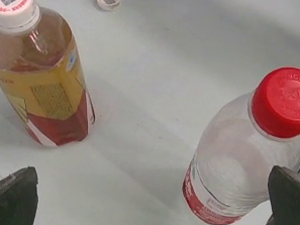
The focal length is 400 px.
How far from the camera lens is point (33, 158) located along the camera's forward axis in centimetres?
40.1

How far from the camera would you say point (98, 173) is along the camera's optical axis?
39.6 centimetres

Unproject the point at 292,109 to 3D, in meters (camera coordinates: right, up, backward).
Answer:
(0.065, 0.001, -0.179)

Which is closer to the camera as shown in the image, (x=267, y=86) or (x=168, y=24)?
(x=267, y=86)

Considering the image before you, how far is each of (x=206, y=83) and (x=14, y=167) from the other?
0.22 meters

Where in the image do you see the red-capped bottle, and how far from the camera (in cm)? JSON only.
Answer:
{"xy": [240, 162], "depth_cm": 22.4}

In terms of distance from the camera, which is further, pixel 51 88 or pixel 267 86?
pixel 51 88

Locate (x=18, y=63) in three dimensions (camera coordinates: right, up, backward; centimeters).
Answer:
(-9.2, 3.5, -28.1)

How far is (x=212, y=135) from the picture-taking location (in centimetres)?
24.2

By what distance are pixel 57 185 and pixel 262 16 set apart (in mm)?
314

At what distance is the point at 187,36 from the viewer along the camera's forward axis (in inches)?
18.43

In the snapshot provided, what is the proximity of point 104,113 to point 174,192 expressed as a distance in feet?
0.37

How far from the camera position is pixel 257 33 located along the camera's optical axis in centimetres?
47.4

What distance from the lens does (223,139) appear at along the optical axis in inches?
9.03

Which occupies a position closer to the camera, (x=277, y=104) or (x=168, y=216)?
(x=277, y=104)

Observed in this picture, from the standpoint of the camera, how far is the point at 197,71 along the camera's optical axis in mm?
449

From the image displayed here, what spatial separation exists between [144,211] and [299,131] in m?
0.23

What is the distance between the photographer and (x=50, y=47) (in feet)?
0.93
